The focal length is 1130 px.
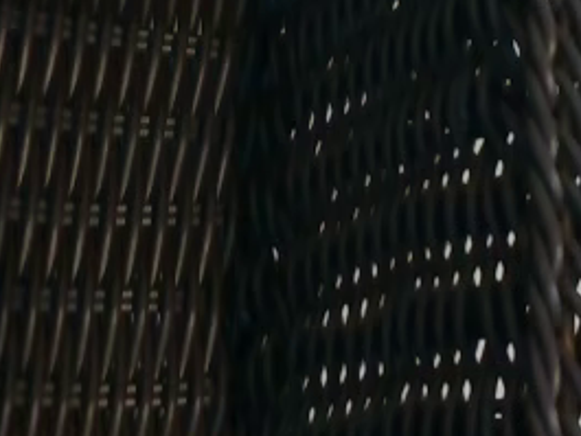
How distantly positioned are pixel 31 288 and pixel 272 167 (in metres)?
0.054

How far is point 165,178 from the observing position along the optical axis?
244 mm

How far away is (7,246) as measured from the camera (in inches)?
9.16

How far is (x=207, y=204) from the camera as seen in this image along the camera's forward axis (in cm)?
24.5

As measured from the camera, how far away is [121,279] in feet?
0.781

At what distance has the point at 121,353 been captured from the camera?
236mm

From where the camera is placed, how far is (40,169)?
236 mm

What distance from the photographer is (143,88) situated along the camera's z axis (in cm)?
24.5

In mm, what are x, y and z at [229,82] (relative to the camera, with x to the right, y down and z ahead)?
(-13, -30, 250)

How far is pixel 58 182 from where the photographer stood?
0.237 meters

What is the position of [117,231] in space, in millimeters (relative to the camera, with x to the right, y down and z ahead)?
(-36, 3, 239)

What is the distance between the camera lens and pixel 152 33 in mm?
246

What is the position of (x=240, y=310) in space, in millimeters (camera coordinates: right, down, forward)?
(-10, 19, 243)
